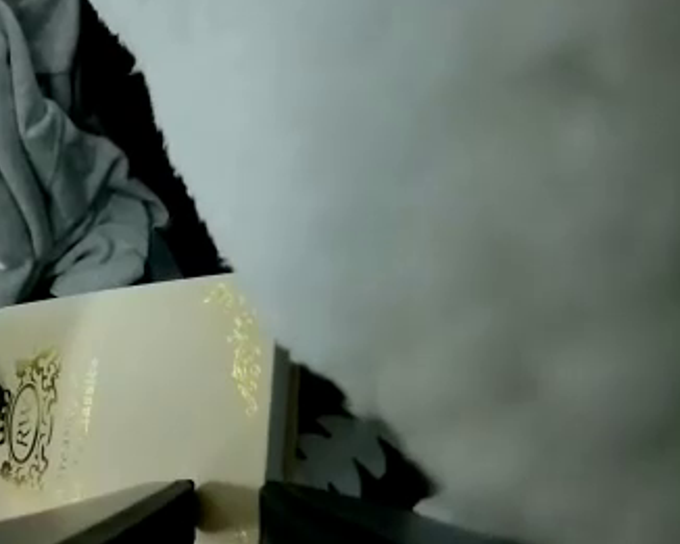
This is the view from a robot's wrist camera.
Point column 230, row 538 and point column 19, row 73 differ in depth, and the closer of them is point column 230, row 538.
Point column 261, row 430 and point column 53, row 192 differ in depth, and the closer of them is point column 261, row 430.
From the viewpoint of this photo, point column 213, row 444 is 95 mm away.
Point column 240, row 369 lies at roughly 107 mm from the camera.
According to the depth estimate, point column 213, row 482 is 89 mm from the camera.
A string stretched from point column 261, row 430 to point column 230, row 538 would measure 41 mm.
